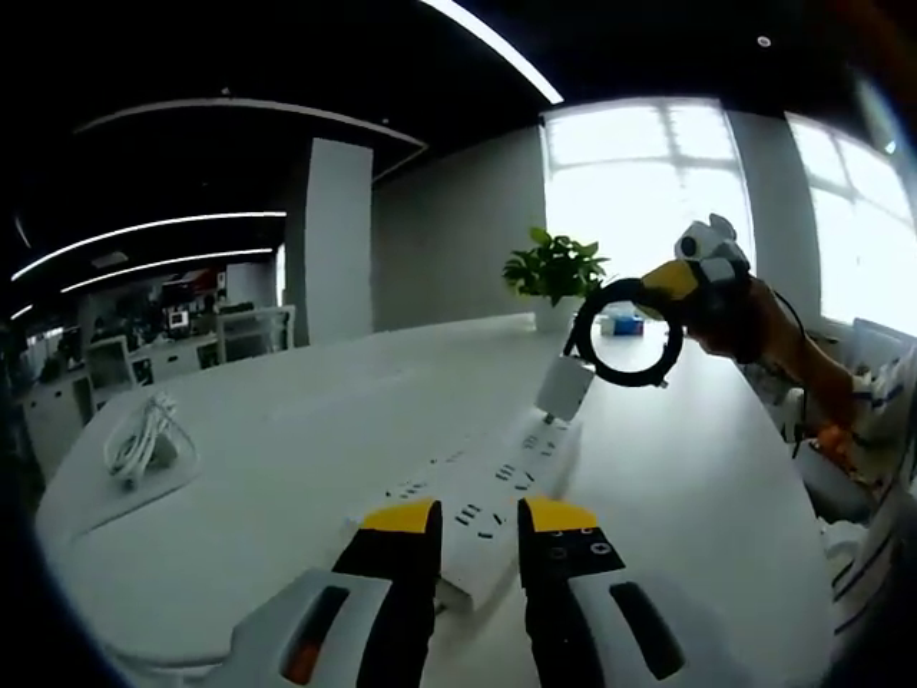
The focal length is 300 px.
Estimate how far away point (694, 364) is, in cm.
53.5
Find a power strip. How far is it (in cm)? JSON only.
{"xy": [487, 495], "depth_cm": 17.0}
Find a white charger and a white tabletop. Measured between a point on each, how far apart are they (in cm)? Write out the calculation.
White charger: at (563, 384), depth ≈ 23.4 cm
White tabletop: at (287, 430), depth ≈ 29.6 cm
Difference in the image plane ≈ 29.2 cm
Depth difference = 29.6 - 23.4 = 6.2 cm
Total distance = √(difference in the image plane² + depth difference²) = √(29.2² + 6.2²) = 29.9 cm
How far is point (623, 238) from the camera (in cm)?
197.8
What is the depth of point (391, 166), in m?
2.978
